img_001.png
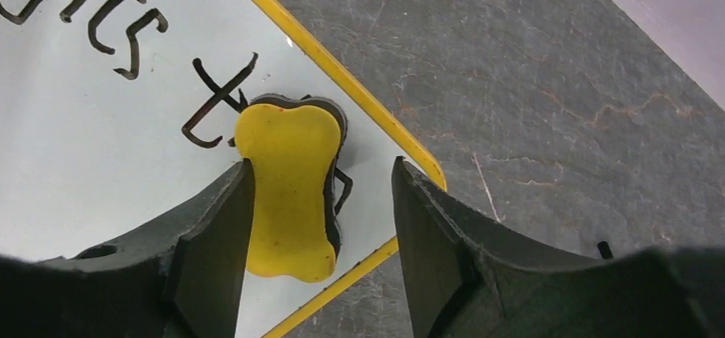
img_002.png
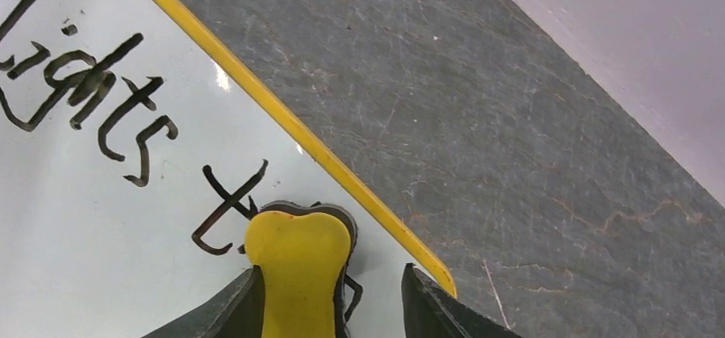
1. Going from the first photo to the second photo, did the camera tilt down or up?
Up
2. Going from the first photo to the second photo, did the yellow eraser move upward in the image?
No
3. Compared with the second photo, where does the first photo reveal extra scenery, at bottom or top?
Bottom
